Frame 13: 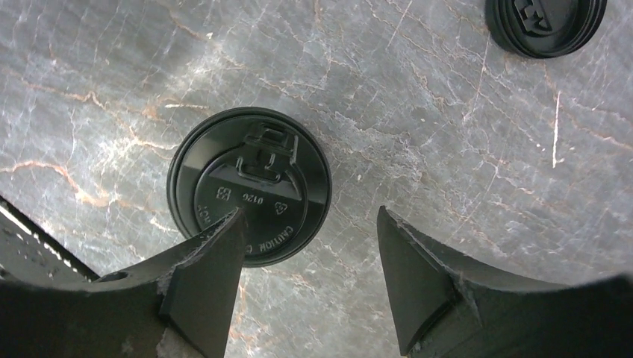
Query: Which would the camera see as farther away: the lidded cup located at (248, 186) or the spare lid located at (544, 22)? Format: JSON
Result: {"estimate": "spare lid"}
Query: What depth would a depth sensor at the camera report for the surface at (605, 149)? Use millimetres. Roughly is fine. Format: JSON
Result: {"estimate_mm": 303}
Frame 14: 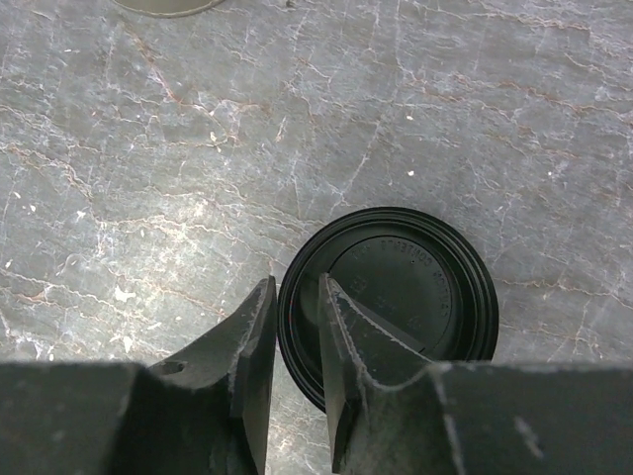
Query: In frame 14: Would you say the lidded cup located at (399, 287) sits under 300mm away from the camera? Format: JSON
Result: {"estimate": true}
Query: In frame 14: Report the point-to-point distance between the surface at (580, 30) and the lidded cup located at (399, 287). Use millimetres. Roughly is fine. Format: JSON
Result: {"estimate_mm": 144}
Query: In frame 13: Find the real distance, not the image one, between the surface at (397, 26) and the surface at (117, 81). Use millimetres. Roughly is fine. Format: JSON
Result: {"estimate_mm": 231}
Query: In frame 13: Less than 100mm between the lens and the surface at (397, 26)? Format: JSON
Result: {"estimate": false}
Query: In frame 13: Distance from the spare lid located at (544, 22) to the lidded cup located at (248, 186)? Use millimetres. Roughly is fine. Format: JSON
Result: {"estimate_mm": 270}
